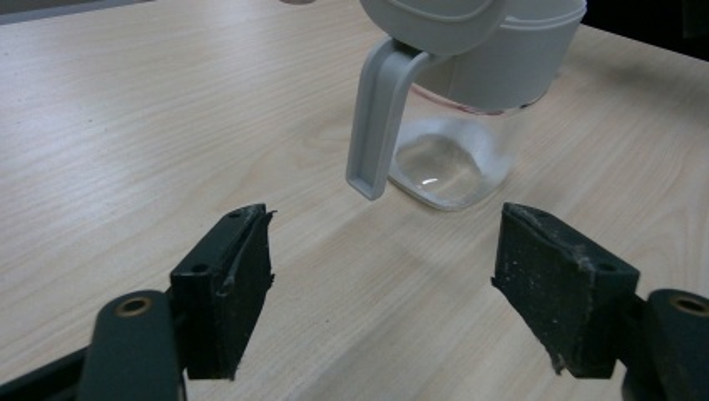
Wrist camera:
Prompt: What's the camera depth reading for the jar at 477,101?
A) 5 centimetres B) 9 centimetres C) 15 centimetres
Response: C

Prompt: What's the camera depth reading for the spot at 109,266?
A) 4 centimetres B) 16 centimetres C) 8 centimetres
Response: B

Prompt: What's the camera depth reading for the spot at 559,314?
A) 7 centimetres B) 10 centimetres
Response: A

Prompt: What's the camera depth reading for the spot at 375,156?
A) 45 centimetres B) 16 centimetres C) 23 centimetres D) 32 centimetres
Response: B

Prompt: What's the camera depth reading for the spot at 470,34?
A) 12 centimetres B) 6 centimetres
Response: A

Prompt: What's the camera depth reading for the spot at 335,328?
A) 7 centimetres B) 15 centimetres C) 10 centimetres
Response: B

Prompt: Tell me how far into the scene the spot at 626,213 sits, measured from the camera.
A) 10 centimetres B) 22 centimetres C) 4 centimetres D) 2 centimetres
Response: B

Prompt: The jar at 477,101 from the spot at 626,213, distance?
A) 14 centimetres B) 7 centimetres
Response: A

